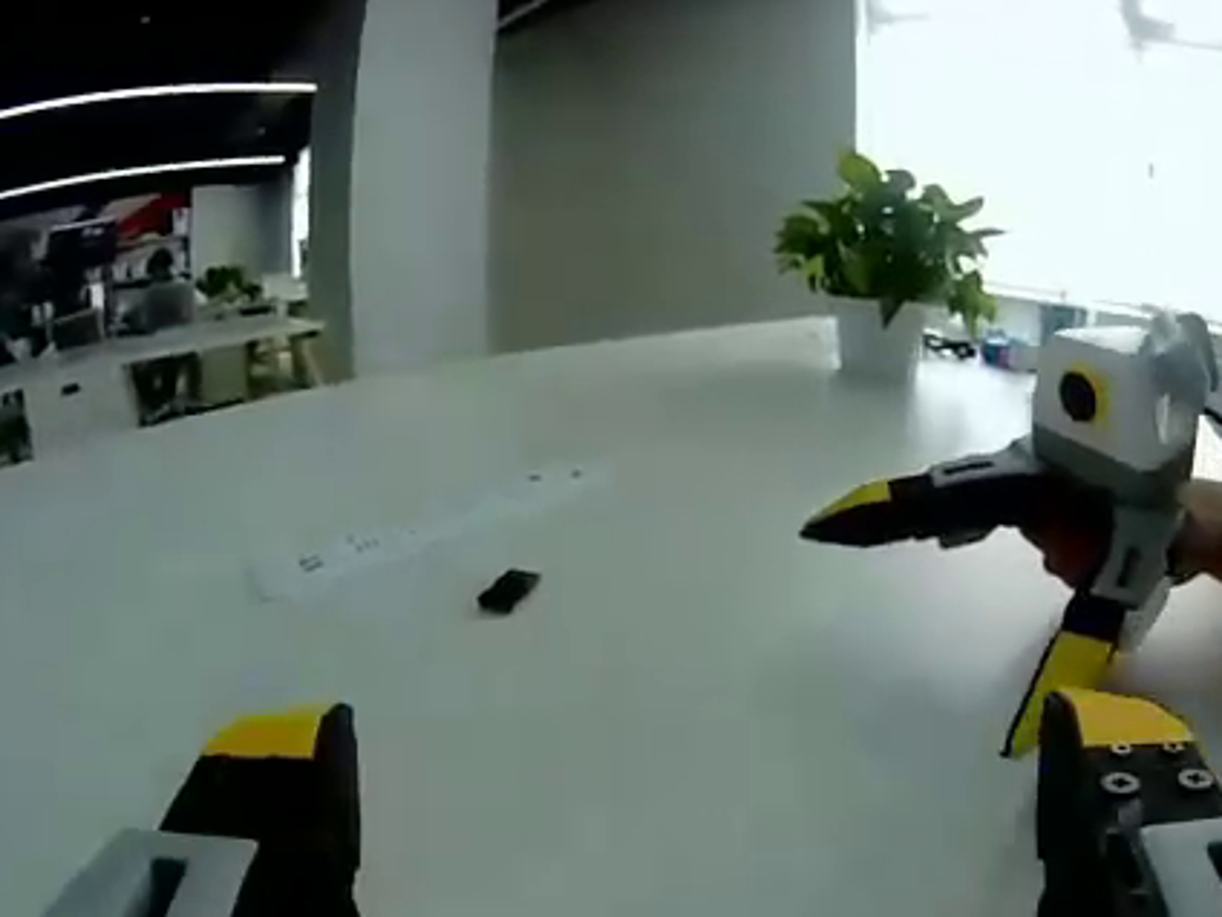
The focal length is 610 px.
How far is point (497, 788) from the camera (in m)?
0.189
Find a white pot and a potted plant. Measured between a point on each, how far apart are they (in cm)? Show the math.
White pot: pixel (871, 350), depth ≈ 92.5 cm
Potted plant: pixel (883, 246), depth ≈ 84.0 cm
Difference across the image ≈ 14.5 cm
Depth difference = 92.5 − 84.0 = 8.5 cm
Straight-line distance = √(difference across the image² + depth difference²) = √(14.5² + 8.5²) = 16.8 cm
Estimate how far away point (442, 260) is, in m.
2.593
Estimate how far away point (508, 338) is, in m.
3.708
